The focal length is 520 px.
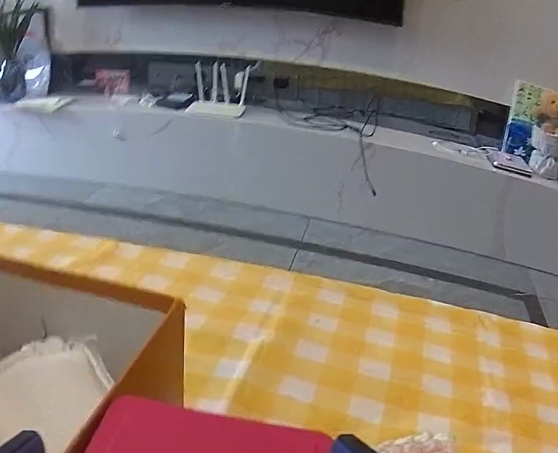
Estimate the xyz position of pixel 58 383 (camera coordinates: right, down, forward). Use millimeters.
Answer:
(-133, 93, 286)

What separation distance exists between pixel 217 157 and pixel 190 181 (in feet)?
0.42

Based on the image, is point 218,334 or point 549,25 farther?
point 549,25

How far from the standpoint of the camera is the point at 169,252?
0.59 metres

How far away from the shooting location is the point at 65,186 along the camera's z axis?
1.76 meters

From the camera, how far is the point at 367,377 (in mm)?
422

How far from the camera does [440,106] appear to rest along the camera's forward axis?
1709mm

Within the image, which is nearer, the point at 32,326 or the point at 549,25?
the point at 32,326

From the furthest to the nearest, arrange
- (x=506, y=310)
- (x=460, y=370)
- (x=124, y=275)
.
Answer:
(x=506, y=310)
(x=124, y=275)
(x=460, y=370)

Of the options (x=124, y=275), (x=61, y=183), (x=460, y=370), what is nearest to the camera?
(x=460, y=370)

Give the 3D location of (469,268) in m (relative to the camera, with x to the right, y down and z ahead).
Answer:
(0.588, 0.108, 1.528)

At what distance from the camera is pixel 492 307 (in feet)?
4.41

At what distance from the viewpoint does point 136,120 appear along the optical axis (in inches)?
66.45

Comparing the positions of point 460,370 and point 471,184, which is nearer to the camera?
point 460,370

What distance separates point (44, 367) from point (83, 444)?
10.9cm

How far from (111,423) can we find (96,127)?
5.457 feet

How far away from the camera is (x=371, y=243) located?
158.5 centimetres

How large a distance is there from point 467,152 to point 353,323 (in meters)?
1.29

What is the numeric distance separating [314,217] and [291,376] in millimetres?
1295

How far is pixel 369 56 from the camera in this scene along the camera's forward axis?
168.4cm

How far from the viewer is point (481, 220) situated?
1.57 meters

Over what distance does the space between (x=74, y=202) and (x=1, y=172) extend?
19.32 inches

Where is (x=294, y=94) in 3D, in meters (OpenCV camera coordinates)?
(0.064, -0.461, 1.789)
